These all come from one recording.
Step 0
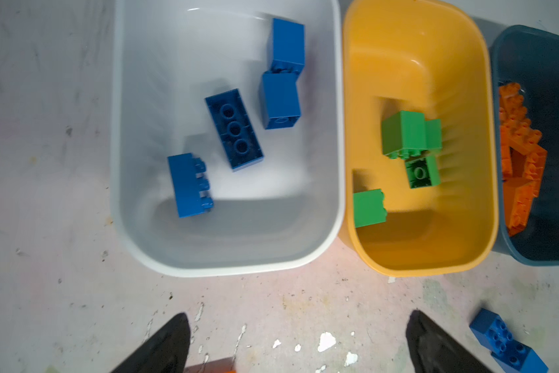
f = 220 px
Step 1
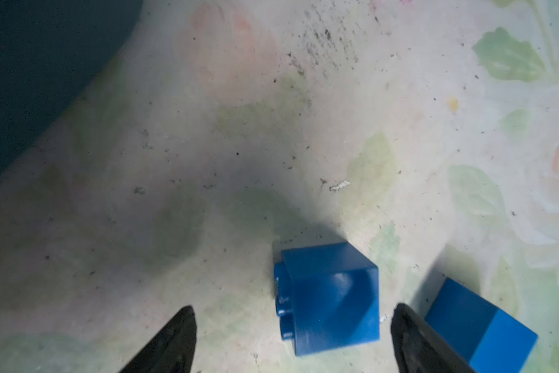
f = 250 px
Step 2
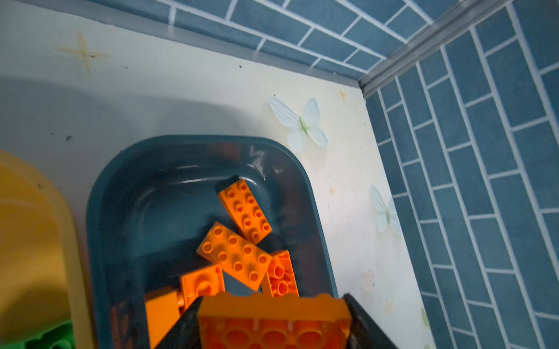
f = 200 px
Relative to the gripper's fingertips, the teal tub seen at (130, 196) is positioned 4 inches to the left, 1 inch up and 3 inches forward.
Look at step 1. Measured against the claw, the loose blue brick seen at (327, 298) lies right.
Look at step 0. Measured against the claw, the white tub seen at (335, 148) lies right.
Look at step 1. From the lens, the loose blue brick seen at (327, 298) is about 4 inches away.
